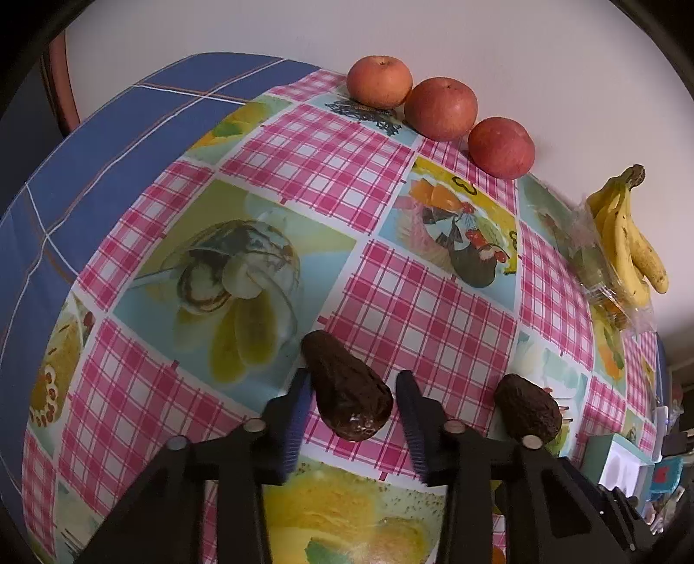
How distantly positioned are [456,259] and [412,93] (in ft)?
0.62

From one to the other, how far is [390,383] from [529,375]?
11.2 cm

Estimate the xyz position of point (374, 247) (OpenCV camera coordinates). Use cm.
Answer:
(1.4, -3.5, 16.2)

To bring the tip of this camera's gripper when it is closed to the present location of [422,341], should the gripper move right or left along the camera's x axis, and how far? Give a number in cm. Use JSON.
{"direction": "right", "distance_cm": 4.1}

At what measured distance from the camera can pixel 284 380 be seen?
126mm

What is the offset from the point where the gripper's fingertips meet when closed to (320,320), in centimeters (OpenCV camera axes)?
(-1.6, -2.7, 1.0)

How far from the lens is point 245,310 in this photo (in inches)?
5.23

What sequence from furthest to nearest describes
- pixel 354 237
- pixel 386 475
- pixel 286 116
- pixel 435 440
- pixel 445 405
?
pixel 286 116 → pixel 354 237 → pixel 445 405 → pixel 386 475 → pixel 435 440

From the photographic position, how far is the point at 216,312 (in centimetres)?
12.9

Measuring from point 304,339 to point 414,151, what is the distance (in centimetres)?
19.9

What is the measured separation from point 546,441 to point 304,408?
151 mm

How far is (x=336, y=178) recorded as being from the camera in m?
0.17

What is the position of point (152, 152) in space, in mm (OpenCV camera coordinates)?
(-173, -133, 154)

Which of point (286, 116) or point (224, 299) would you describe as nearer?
point (224, 299)

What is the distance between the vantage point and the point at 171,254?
13.2 centimetres

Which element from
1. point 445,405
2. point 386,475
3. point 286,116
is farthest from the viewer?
point 286,116

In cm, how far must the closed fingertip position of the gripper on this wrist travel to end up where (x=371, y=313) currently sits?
3.7

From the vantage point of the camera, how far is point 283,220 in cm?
15.5

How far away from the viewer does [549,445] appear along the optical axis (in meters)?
0.15

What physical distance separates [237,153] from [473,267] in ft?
0.64

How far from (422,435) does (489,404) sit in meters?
0.10

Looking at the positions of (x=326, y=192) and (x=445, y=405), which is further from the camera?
(x=326, y=192)

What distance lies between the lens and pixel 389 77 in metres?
0.19

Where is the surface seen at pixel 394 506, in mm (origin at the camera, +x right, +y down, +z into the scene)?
(23, 109, 114)

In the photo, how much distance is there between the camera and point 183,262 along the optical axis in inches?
5.22

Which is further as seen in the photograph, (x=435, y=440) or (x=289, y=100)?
(x=289, y=100)

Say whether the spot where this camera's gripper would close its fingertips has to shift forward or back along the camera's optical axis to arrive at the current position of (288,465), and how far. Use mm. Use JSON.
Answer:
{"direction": "back", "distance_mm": 63}
